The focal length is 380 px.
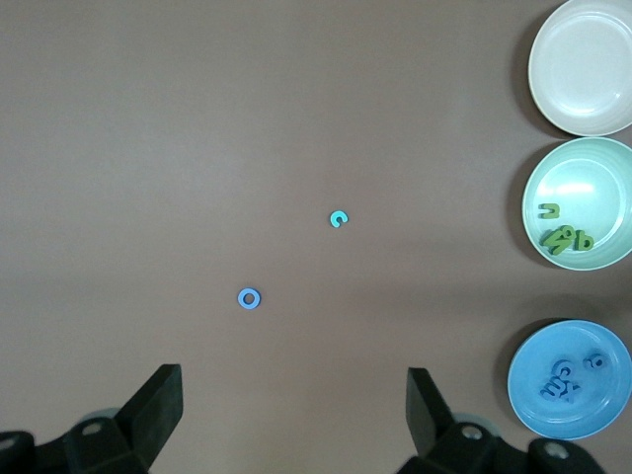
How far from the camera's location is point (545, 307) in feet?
1.981

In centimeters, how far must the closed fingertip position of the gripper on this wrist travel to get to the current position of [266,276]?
43.3

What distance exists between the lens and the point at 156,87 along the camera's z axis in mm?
556

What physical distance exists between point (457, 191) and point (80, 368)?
652mm

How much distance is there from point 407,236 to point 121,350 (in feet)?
1.577

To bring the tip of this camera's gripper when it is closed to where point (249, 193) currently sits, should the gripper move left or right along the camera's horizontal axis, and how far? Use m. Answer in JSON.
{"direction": "left", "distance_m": 0.095}

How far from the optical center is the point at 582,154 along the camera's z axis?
0.566 metres

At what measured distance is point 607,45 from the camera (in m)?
0.556

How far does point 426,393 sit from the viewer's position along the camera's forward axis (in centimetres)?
12.7

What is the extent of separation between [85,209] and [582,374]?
0.819 metres

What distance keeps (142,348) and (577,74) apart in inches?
30.70

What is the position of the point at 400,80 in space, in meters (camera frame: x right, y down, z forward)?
(0.120, -0.237, 0.562)

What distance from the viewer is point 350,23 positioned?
1.807 feet

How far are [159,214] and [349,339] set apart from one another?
34.9 centimetres

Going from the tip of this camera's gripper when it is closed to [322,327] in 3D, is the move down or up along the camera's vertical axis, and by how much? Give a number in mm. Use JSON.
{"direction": "down", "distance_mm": 73}

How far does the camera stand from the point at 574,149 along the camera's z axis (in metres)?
0.562

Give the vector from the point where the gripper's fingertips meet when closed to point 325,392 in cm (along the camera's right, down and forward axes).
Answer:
(2.0, 18.1, 44.9)

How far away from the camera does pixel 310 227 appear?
1.919 feet

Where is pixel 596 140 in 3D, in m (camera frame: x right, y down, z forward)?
(0.404, -0.146, 0.552)

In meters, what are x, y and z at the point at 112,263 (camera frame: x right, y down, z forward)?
(-0.318, 0.034, 0.583)

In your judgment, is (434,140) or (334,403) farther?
(334,403)

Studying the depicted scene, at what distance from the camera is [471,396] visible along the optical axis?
0.618 meters

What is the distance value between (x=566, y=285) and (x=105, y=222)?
28.45 inches

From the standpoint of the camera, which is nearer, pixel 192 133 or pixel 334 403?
pixel 192 133
